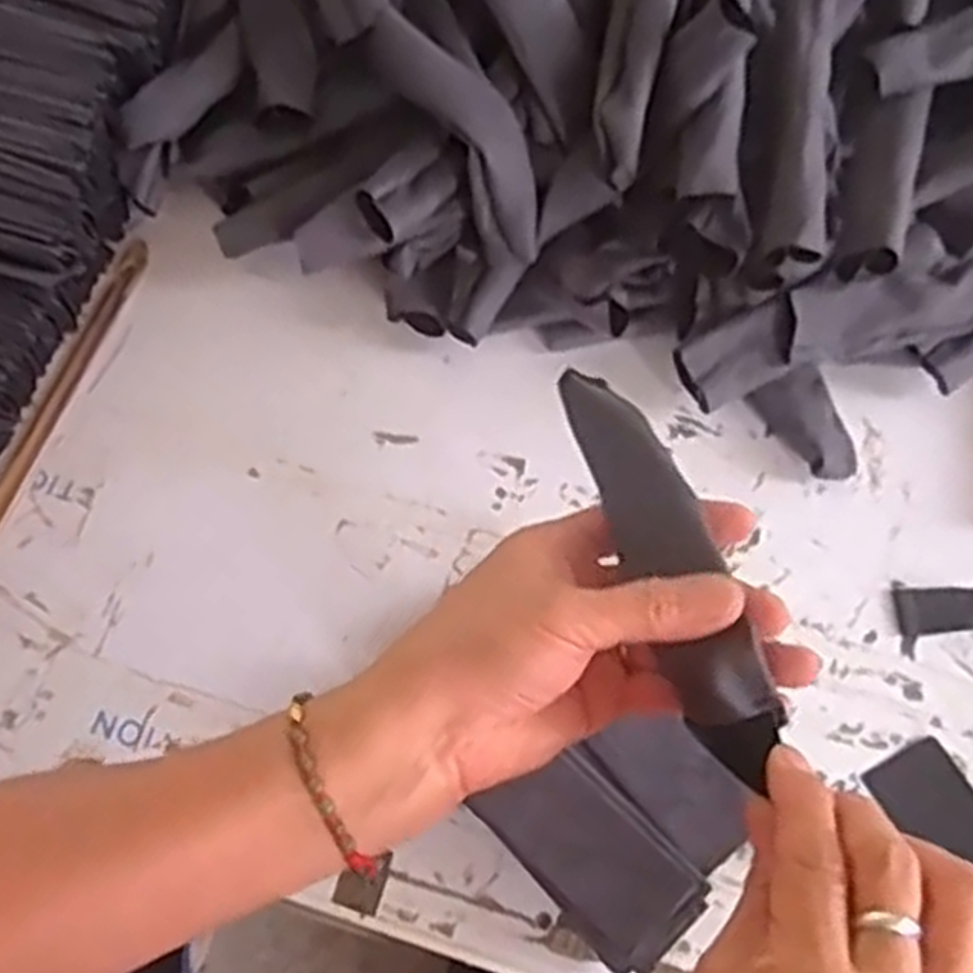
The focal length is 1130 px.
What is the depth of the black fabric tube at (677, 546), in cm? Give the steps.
Edge pixels: (591, 376), (761, 794)
Actual span ≈ 16.0 cm
Apparent span = √((761 - 591)² + (794 - 376)²) = 451 px
Depth = focal length · actual span / apparent span = 1130 · 16.0 / 451 = 40.1 cm
